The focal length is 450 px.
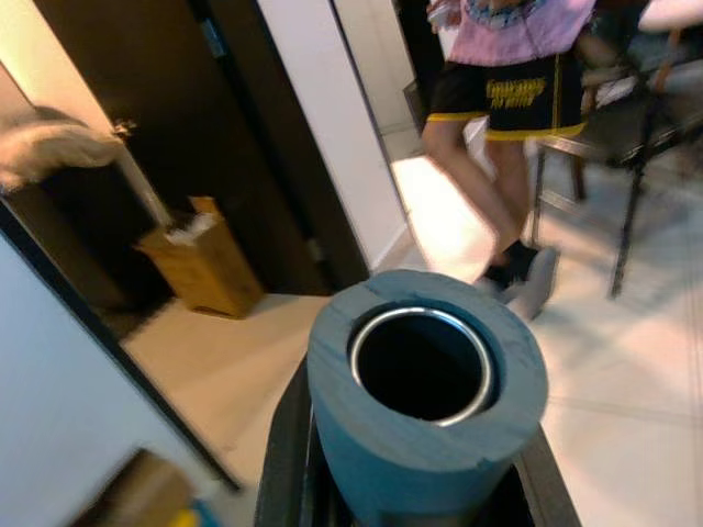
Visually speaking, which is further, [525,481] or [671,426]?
[671,426]

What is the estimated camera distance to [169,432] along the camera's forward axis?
0.992 metres

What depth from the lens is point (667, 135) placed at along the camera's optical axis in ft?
3.497

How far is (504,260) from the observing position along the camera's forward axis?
4.267ft

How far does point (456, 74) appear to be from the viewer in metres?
1.144

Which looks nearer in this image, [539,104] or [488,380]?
[488,380]

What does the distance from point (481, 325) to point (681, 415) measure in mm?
1127

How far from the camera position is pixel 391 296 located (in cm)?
6.7

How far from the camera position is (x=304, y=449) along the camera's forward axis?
0.068m

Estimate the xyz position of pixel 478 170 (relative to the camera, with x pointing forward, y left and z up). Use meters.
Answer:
(1.219, -0.348, 0.238)

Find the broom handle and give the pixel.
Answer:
(422, 379)

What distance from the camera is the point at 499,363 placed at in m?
0.062

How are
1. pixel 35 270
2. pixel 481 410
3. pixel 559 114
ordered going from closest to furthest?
pixel 481 410 < pixel 35 270 < pixel 559 114

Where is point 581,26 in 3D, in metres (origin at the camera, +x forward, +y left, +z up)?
(0.933, -0.487, 0.489)

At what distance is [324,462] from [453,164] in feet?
4.042

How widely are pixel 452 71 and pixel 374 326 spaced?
1.231 meters

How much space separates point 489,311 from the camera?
6.7 cm
